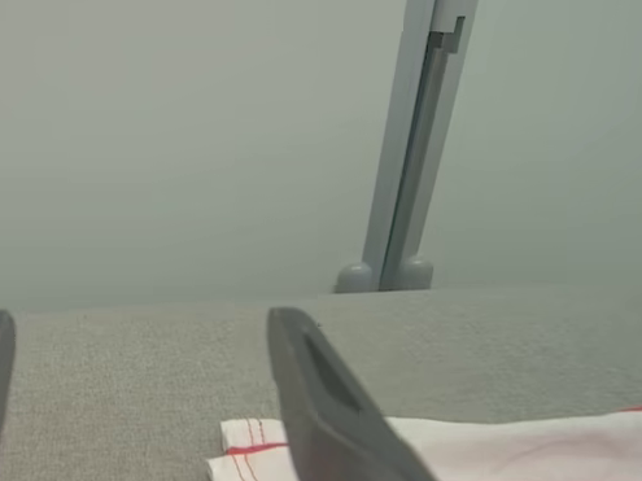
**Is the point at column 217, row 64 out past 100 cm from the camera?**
nope

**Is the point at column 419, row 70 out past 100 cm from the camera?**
nope

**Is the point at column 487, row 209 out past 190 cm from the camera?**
nope

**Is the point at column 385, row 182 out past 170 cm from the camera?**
nope

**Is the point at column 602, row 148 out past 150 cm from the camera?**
nope

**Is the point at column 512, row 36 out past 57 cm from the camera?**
yep

